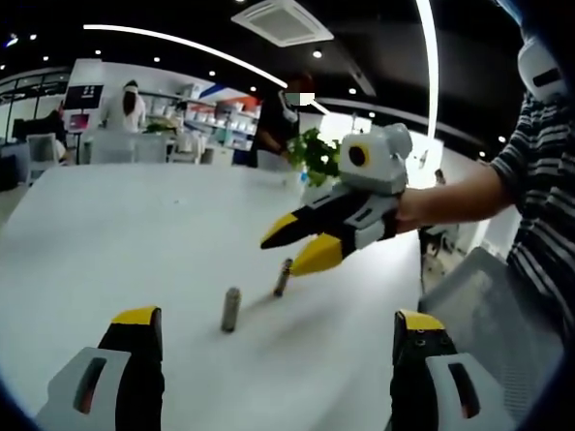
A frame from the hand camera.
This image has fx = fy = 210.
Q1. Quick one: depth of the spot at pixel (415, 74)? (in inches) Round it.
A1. roughly 94 inches

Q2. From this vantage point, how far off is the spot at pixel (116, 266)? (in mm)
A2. roughly 207 millimeters

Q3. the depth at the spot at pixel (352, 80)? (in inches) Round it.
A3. roughly 141 inches

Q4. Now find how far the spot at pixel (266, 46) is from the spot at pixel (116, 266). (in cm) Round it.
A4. roughly 427 centimeters

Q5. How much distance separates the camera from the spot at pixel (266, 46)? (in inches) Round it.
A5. roughly 114 inches

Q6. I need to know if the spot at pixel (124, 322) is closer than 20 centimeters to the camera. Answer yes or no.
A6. yes

